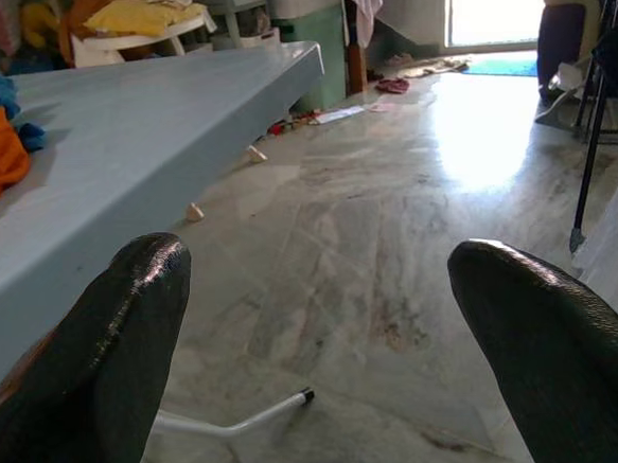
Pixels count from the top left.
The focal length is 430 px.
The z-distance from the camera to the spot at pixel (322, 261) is 1361 millimetres.
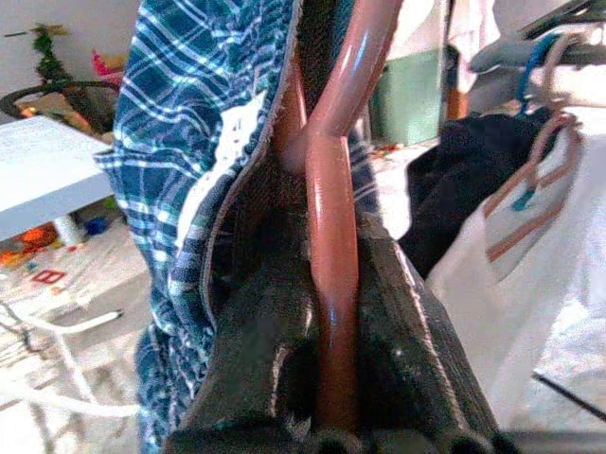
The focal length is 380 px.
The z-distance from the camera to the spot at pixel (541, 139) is 341 millimetres.
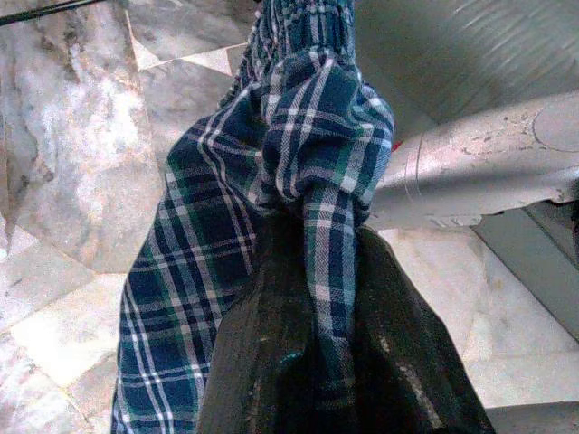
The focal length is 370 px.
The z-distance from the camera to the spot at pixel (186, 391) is 112 millimetres.
